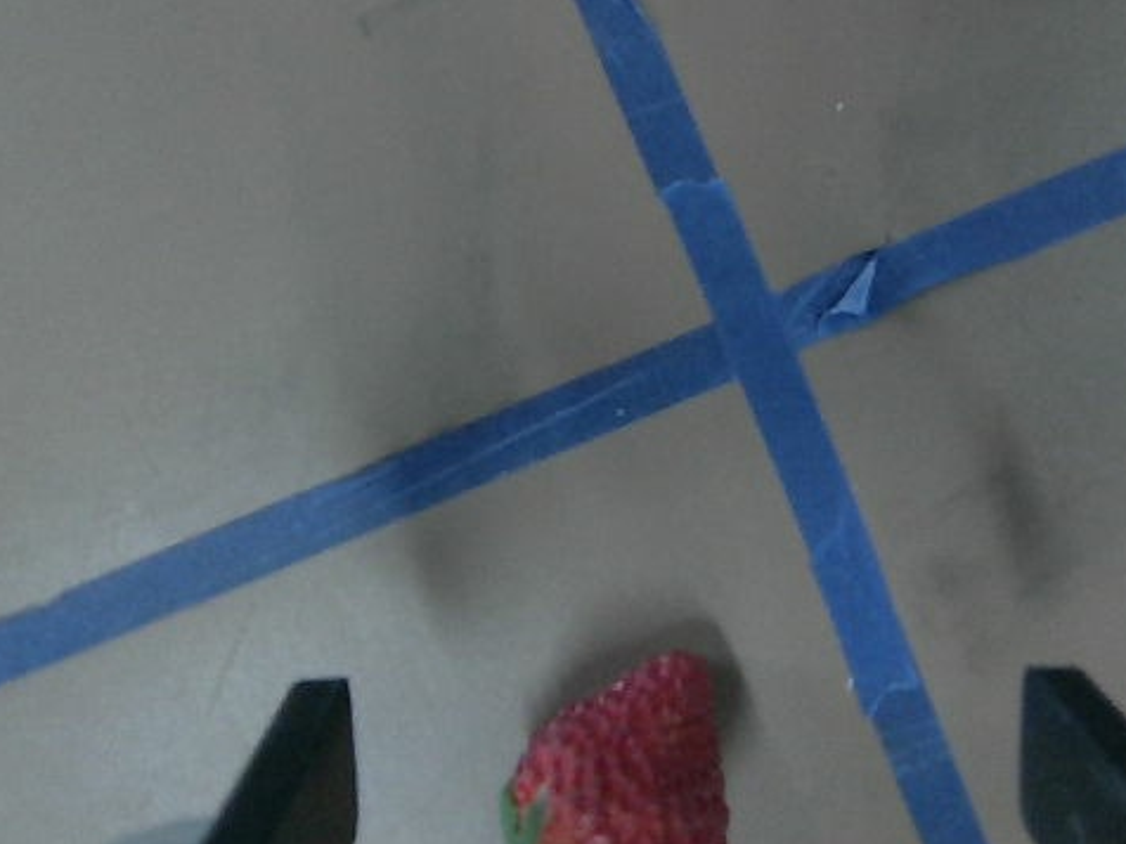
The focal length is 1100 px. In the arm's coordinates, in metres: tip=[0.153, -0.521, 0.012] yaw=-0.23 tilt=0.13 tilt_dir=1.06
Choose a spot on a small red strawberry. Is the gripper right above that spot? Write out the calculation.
Small red strawberry: at (618, 786)
Going straight down, the gripper lands at: (680, 698)
Error right in the picture ≈ -0.009 m
Error up in the picture ≈ -0.008 m
Picture right, in the arm's axes = (cos(yaw), sin(yaw)) = (cos(-0.23), sin(-0.23)) = (0.974, -0.228)
Picture up, in the arm's axes = (-sin(yaw), cos(yaw)) = (0.228, 0.974)
Move = error right · picture right + error up · picture up = -0.009 · (0.974, -0.228) + (-0.008) · (0.228, 0.974) = (-0.011, -0.006) m
New position = tip + move = (0.153, -0.521) + (-0.011, -0.006) = (0.142, -0.527) m
Distance to move = √((-0.011)² + (-0.006)²) = 0.013 m
Lined up (within 0.02 m)? 0.013 < 0.02, so yes
